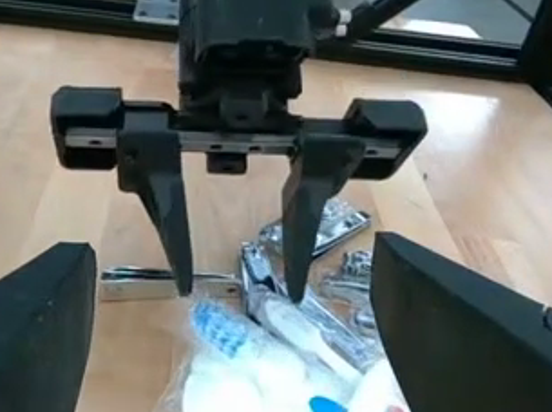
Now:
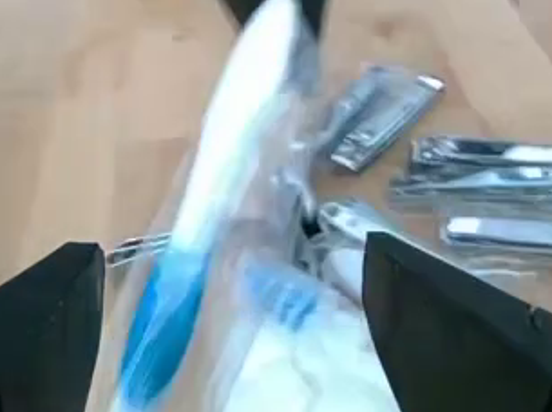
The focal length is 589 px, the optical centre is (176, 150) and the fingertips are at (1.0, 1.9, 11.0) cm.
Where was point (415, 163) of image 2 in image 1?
[346, 266]
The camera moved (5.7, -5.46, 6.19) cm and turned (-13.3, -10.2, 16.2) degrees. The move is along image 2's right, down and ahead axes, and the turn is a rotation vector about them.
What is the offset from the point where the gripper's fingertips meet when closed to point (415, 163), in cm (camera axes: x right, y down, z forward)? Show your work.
In image 1: (346, 266)
Lens distortion: small
With the camera's turn undone = (346, 266) rotated by (13.3, 10.2, -16.2) degrees = (472, 62)
Parallax in y = 62 - 163 = -101 px
Pixels from centre = 62 - 150 = -88 px
Depth = (focal length * move down - pixels from centre * move ahead) / parallax = (589 * (-5.46) - (-88) * 6.19) / (-101) = (-3215.94 - (-544.72)) / (-101) = -2671.22 / (-101) = 26.4 cm
Right of the camera = (x - centre x) * depth / focal length = (415 - 176) * 26.4 / 589 = 10.7 cm
Down from the camera = (y - centre y) * depth / focal length = (163 - 150) * 26.4 / 589 = 0.6 cm
From the fingertips = (right, down, depth) - fingertips = (10.7, 0.6, 26.4) - (1.0, 1.9, 11.0) = (9.7, -1.3, 15.4) cm
Between the fingers? no
